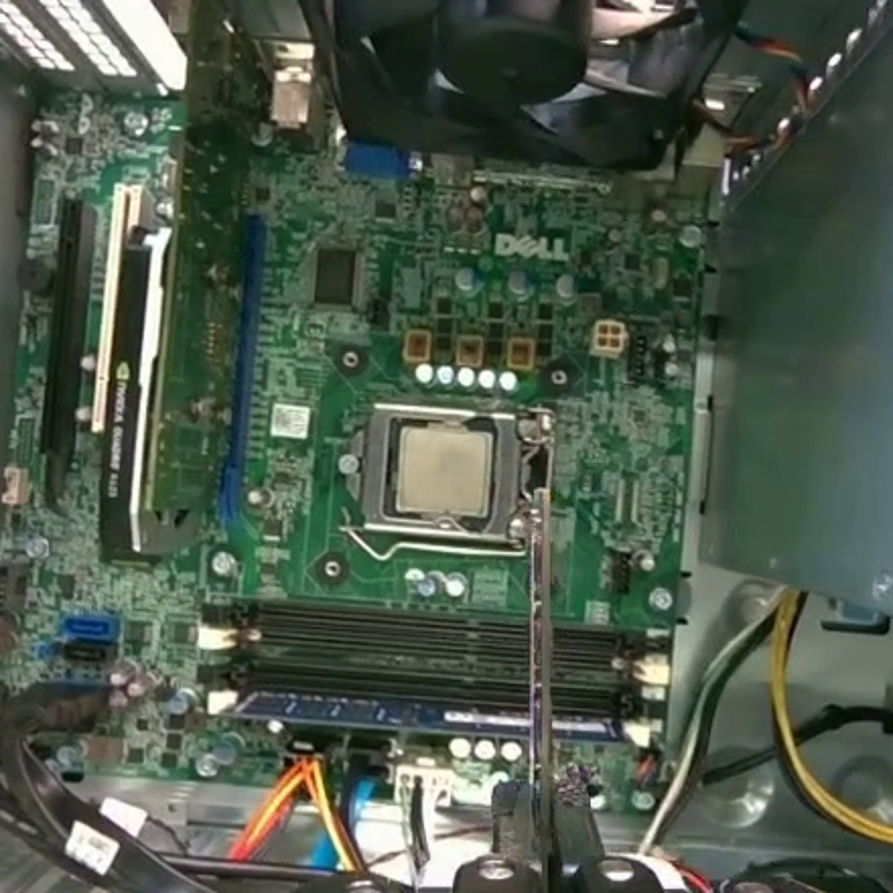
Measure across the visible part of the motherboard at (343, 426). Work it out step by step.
True span: about 24.3 cm
Endpoints: (14, 382), (686, 473)
Apparent span = sqrt((686 - 14)^2 + (473 - 382)^2) = 678 px
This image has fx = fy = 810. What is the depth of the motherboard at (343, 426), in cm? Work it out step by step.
Depth = focal length * true span / apparent span = 810 * 24.3 / 678 = 29.0 cm
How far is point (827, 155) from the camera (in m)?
0.21
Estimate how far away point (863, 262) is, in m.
0.18
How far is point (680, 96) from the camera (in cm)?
20.5
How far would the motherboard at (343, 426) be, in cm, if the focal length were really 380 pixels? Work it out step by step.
Depth = focal length * true span / apparent span = 380 * 24.3 / 678 = 13.6 cm
